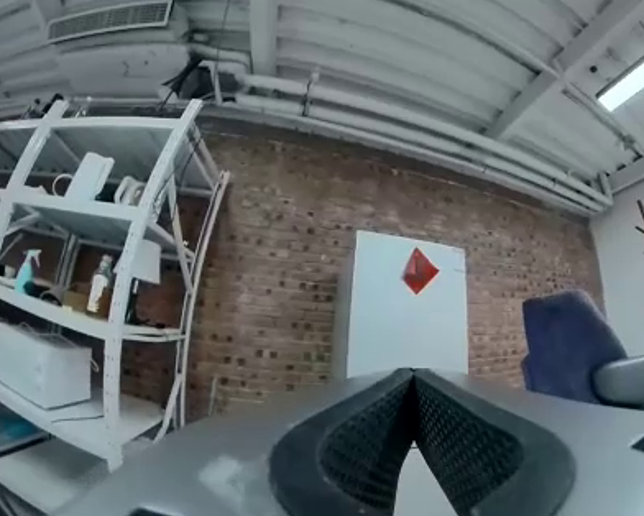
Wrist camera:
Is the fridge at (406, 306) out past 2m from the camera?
no
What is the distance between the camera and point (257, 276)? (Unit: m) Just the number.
1.56
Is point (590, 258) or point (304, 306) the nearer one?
point (304, 306)
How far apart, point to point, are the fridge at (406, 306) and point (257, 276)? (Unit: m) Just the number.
0.95
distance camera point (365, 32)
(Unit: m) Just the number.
1.30
